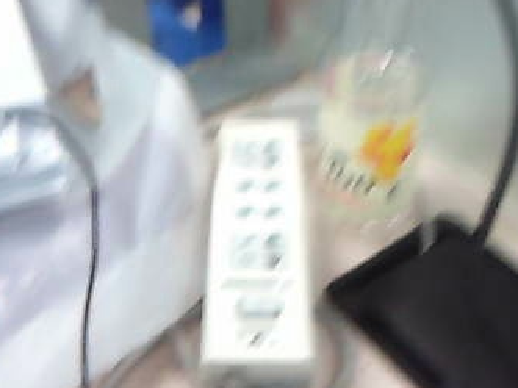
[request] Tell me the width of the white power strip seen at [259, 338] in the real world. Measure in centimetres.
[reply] 5.5
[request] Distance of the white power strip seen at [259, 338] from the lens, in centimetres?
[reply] 35.2
